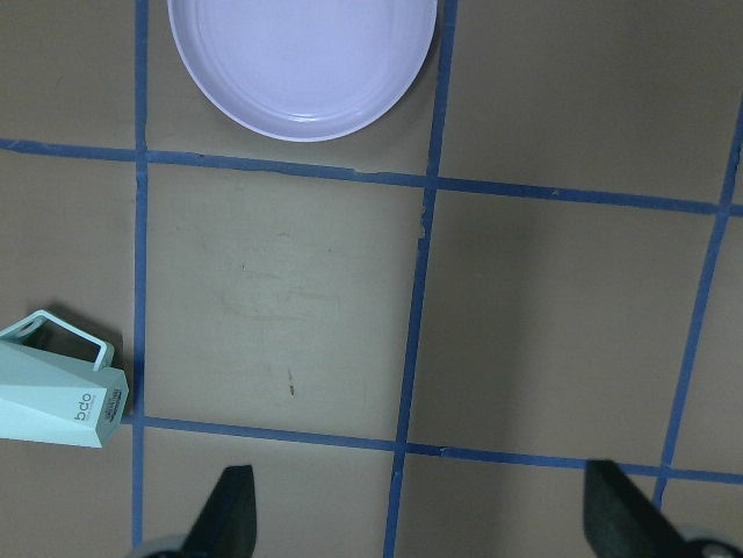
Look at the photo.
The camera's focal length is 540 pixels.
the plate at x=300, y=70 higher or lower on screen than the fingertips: Higher.
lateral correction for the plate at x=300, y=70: 7 cm left.
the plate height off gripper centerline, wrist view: 19 cm up.
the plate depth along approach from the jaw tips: 29 cm.
